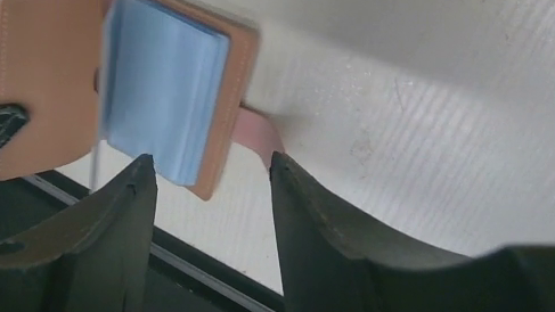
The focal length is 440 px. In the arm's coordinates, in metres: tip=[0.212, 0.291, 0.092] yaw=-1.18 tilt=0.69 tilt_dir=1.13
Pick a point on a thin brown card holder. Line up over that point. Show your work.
Thin brown card holder: at (50, 26)
Spot straight below the gripper: (294, 87)
Error right in the image ≈ -0.104 m
Error up in the image ≈ 0.030 m
Image right, in the arm's axes = (cos(yaw), sin(yaw)) = (cos(-1.18), sin(-1.18)) = (0.381, -0.925)
Image up, in the arm's axes = (-sin(yaw), cos(yaw)) = (0.925, 0.381)
Move = error right × image right + error up × image up = -0.104 × (0.381, -0.925) + 0.030 × (0.925, 0.381) = (-0.012, 0.108) m
Target = tip + move = (0.212, 0.291) + (-0.012, 0.108) = (0.200, 0.399) m
Distance to move = √((-0.012)² + 0.108²) = 0.109 m
Lined up already (within 0.02 m)? 0.109 ≥ 0.02, so no
